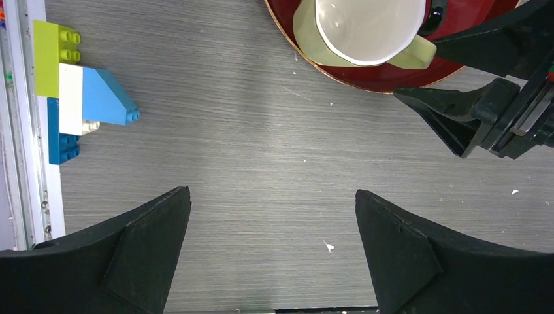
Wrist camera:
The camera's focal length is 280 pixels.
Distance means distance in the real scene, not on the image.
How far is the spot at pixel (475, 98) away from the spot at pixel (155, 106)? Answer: 28.2 centimetres
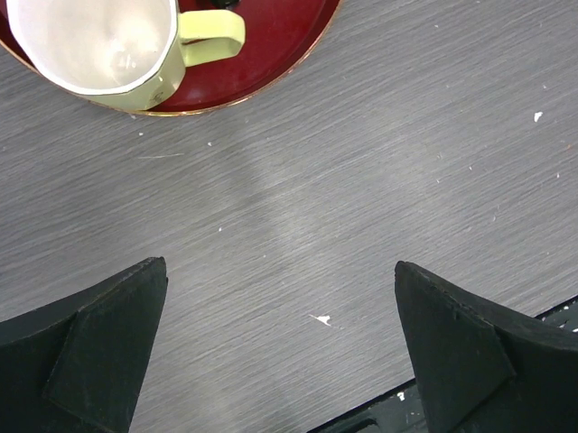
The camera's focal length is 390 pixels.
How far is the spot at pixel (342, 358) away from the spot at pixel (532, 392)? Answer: 32.5 centimetres
